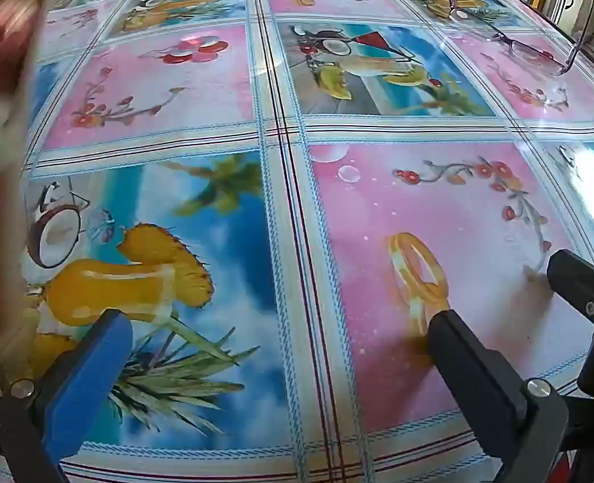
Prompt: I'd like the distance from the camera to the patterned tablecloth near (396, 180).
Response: Approximately 6.0 in.

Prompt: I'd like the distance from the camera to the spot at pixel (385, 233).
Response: Approximately 5.4 in.

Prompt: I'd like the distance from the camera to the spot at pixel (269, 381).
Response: Approximately 4.2 in.

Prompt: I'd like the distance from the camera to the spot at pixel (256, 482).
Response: Approximately 3.5 in.

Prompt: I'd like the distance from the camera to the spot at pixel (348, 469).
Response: Approximately 3.6 in.

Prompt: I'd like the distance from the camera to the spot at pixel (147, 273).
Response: Approximately 4.9 in.

